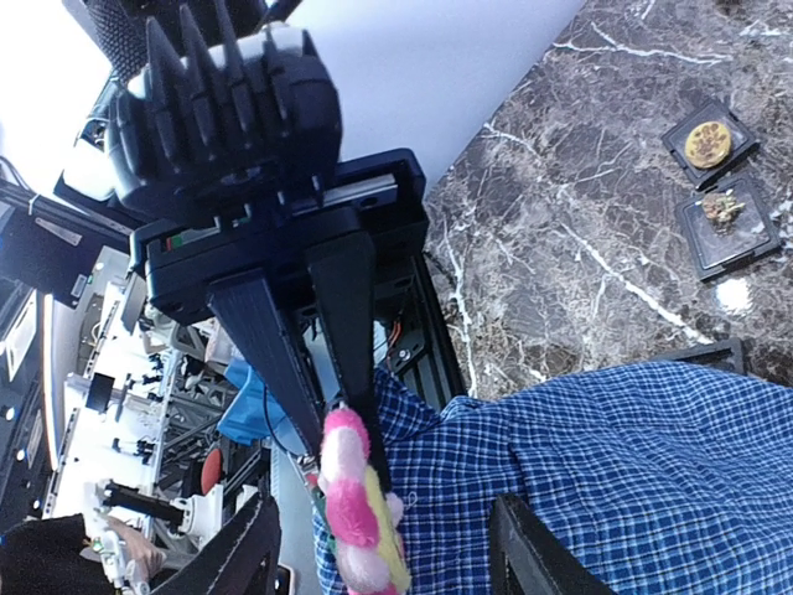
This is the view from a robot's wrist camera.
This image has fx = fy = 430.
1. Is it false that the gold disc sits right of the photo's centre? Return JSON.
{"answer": "no"}
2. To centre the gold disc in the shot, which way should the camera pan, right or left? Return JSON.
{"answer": "right"}
